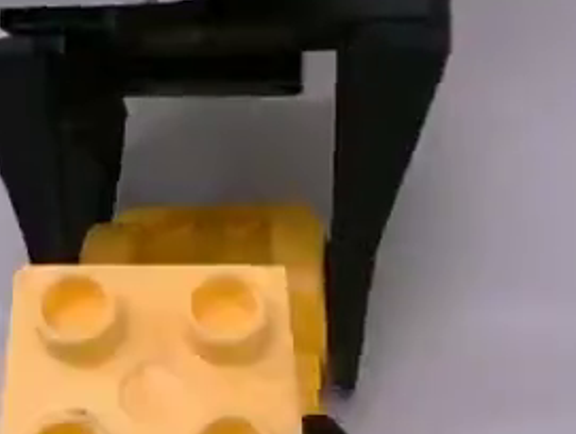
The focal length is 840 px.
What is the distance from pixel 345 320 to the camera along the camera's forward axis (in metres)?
0.187

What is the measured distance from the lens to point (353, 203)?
0.174m

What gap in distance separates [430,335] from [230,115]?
3.50 inches

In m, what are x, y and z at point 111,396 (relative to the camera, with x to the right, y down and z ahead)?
(-0.019, 0.020, 0.091)

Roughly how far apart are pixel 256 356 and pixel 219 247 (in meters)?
0.087

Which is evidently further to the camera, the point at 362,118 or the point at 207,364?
the point at 362,118

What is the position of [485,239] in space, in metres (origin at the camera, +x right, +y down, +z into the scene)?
(0.051, 0.005, 0.230)

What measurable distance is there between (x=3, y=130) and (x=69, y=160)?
0.050ft

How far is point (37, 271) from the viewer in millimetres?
96

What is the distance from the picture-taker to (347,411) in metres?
0.203

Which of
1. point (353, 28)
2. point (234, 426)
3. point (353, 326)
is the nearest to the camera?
point (234, 426)

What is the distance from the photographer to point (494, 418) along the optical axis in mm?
203

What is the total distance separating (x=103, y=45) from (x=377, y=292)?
0.310ft

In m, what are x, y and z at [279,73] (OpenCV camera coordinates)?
(-0.002, -0.032, 0.188)

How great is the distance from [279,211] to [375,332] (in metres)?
0.047

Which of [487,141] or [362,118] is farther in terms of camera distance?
[487,141]

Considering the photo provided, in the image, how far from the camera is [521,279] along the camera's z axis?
0.733 ft

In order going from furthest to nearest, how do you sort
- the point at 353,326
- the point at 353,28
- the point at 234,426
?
the point at 353,326 > the point at 353,28 > the point at 234,426

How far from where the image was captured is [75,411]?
88 mm

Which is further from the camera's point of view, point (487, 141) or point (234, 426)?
point (487, 141)

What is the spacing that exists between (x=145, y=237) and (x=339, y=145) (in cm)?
4.6

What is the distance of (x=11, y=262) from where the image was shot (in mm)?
225

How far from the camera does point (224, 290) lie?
0.324ft
